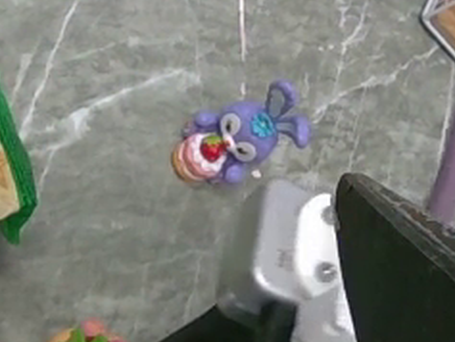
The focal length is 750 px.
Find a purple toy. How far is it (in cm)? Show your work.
Position in the image: (223, 143)
Endpoints: (175, 164), (298, 115)
Size in pixels = sqrt((298 - 175)^2 + (164 - 115)^2) = 132 px
Real size ≈ 7.6 cm
Distance = focal length * real size / size in pixels = 750 * 7.6 / 132 = 43.2 cm
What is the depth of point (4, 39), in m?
0.41
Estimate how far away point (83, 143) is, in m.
0.41
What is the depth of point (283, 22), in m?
0.53
